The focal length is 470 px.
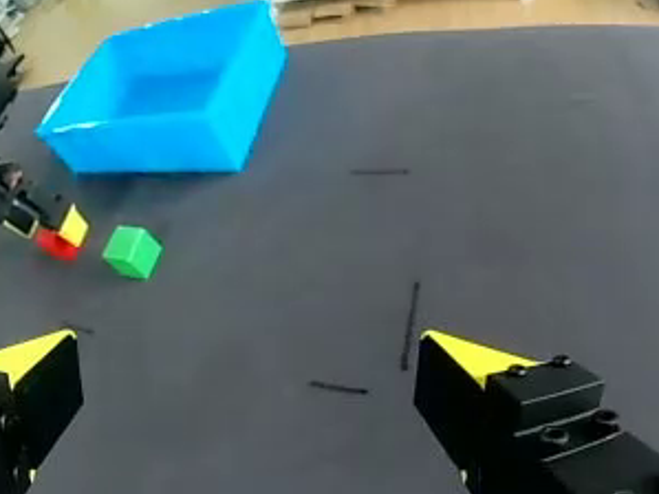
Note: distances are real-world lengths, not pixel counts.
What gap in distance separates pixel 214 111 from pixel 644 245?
326 mm

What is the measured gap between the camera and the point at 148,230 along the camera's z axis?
1.262ft

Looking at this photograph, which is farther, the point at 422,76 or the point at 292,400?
the point at 422,76

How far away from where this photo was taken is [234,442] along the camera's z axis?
10.46 inches

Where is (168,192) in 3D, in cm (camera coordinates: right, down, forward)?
(-14.5, -4.8, 40.5)

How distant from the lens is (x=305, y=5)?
1.827 m

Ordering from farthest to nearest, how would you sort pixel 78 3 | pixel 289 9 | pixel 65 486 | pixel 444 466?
pixel 78 3 > pixel 289 9 > pixel 65 486 > pixel 444 466

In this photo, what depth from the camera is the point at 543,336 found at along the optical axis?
0.251 m

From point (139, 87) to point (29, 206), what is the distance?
26.1cm

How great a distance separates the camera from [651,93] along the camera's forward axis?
310 millimetres

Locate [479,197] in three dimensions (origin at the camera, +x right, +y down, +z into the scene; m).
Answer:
(0.105, -0.032, 0.314)

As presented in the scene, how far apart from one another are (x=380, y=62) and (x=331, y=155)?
12.2 cm

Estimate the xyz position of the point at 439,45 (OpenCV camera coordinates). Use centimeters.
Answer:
(11.1, -19.0, 41.3)

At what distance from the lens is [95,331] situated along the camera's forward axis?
339 millimetres

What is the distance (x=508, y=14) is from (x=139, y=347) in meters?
1.703

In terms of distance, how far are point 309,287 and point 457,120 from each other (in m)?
0.177

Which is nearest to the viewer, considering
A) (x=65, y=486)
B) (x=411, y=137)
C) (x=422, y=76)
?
(x=65, y=486)

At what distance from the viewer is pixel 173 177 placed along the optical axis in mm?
413

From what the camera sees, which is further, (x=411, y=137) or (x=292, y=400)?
(x=411, y=137)

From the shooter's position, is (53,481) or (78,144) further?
(78,144)

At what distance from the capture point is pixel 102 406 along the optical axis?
0.299m

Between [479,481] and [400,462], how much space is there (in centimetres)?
17.0

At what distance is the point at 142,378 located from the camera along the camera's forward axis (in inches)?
12.07
